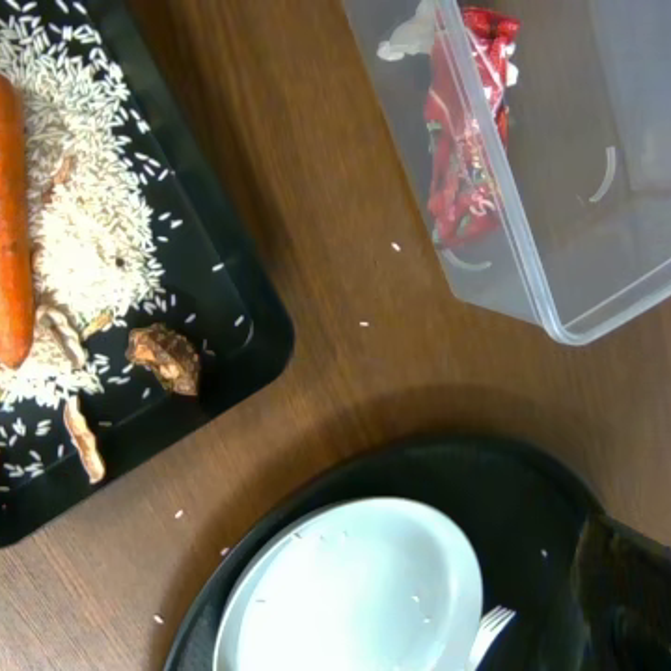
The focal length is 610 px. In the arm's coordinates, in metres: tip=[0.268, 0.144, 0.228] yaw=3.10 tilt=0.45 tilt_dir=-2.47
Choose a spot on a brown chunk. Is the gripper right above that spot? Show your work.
Brown chunk: at (163, 351)
Where the gripper would land: (128, 330)
Gap right in the image ≈ 0.015 m
Gap up in the image ≈ -0.010 m
Image right, in the arm's axes = (cos(yaw), sin(yaw)) = (cos(3.10), sin(3.10)) = (-0.999, 0.042)
Image up, in the arm's axes = (-sin(yaw), cos(yaw)) = (-0.042, -0.999)
Move = gap right × image right + gap up × image up = 0.015 × (-0.999, 0.042) + (-0.010) × (-0.042, -0.999) = (-0.015, 0.011) m
New position = tip + move = (0.268, 0.144) + (-0.015, 0.011) = (0.253, 0.155) m
Length of the move = √((-0.015)² + 0.011²) = 0.019 m
Lined up (within 0.02 m)? 0.019 < 0.02, so yes
